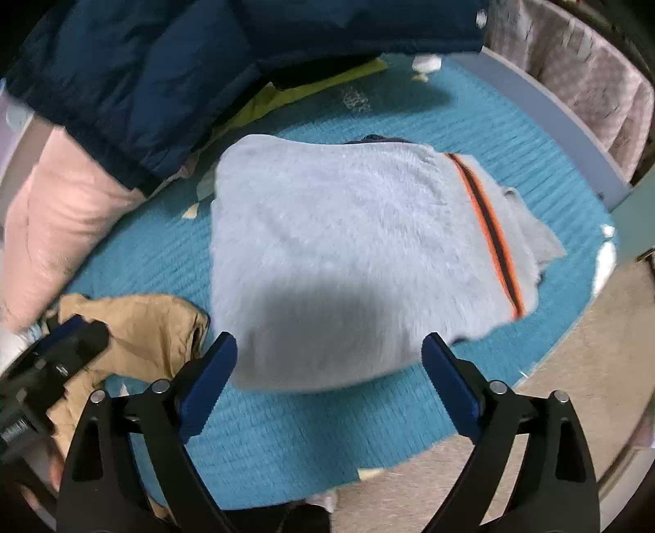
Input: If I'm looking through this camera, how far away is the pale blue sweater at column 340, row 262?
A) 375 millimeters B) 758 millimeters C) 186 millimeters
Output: C
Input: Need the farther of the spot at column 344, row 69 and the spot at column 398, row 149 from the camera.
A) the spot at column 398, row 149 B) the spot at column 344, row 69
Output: B
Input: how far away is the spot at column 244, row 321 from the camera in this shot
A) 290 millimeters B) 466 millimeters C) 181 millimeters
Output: C
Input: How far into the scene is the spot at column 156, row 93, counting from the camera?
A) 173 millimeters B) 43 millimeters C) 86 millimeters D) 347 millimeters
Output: A
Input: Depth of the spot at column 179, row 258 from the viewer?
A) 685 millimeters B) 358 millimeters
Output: B
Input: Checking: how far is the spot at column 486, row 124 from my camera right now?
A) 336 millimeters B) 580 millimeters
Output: A
